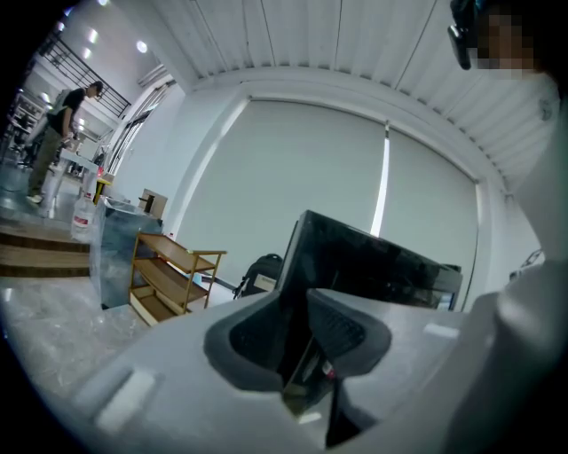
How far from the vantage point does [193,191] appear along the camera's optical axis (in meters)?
1.195

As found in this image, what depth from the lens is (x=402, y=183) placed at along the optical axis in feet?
3.362

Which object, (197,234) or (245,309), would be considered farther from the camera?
(197,234)

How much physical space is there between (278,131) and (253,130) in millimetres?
279

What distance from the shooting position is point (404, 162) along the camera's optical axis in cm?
104.9

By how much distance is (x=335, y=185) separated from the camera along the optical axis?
1.089m

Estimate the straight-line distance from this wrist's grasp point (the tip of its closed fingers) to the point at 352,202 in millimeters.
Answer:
1116

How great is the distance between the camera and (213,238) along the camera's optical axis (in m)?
1.117

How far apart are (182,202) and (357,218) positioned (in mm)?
1606

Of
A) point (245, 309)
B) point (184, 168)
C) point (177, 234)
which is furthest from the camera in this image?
point (177, 234)

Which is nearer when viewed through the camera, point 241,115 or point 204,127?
point 204,127

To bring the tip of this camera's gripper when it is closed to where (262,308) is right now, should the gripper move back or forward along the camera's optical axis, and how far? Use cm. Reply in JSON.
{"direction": "back", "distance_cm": 3.7}

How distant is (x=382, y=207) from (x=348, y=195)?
325mm

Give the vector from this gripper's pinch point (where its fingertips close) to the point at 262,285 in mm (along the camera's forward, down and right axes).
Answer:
(741, 349, -185)

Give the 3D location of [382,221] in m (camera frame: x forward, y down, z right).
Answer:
(1.004, -0.037, 0.794)

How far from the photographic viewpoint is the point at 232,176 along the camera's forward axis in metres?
1.180

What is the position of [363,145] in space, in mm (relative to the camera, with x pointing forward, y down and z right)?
(1117, -796, 745)

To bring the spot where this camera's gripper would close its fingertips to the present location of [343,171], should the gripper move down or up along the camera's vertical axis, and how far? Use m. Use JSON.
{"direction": "up", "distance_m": 0.537}

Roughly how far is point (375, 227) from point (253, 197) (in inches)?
42.47

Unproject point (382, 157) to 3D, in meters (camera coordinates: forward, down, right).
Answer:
(1.084, -0.679, 0.937)

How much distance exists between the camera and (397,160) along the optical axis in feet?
3.482

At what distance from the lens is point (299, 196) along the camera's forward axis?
1103mm

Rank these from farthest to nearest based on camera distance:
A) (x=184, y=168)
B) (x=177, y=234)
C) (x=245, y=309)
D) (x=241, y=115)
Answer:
(x=241, y=115), (x=177, y=234), (x=184, y=168), (x=245, y=309)

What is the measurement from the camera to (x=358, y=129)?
1.147 meters

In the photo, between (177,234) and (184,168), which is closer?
(184,168)

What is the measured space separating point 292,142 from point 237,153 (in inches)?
22.14

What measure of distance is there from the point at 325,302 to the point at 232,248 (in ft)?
3.784
